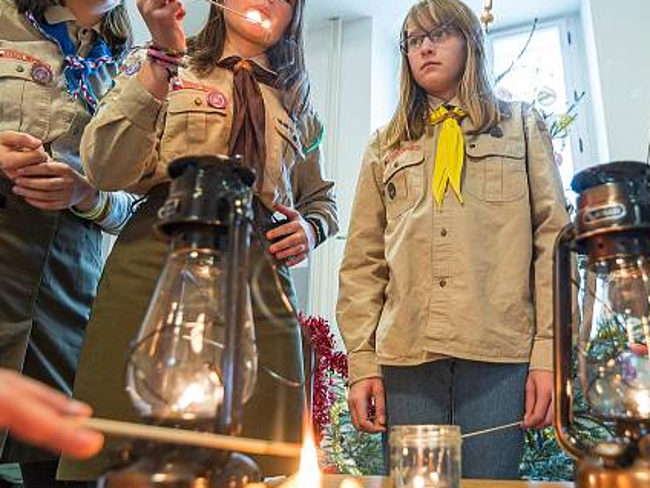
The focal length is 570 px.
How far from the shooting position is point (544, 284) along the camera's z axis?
1.09m

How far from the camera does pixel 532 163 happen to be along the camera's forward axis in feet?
4.10

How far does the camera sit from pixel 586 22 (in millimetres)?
3010

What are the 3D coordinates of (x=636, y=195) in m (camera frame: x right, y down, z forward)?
(0.30, -0.05, 0.52)

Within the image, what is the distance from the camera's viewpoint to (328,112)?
11.3ft

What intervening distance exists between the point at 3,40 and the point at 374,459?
1871 mm

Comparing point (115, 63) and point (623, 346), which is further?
point (115, 63)

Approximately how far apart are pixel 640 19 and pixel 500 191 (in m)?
2.12

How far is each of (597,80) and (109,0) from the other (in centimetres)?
234

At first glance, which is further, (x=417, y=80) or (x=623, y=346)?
(x=417, y=80)

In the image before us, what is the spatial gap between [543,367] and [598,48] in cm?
226

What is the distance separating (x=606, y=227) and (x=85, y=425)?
0.45 metres

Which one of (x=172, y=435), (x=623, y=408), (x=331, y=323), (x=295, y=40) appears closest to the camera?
(x=172, y=435)

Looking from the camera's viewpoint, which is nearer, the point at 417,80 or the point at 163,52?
the point at 163,52

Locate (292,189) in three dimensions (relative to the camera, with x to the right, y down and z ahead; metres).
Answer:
(-0.06, -0.11, 1.15)

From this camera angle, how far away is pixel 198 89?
105 centimetres

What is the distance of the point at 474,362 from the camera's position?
1112mm

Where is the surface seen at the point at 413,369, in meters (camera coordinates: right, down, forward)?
(0.19, 0.26, 1.17)

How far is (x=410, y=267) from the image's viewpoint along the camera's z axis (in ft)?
4.02

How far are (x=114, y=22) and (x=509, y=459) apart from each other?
4.09 ft

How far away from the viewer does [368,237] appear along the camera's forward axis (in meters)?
1.37

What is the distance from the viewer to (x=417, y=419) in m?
1.12

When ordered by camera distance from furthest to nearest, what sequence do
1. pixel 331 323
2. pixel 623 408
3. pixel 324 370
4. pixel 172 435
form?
pixel 331 323
pixel 324 370
pixel 623 408
pixel 172 435
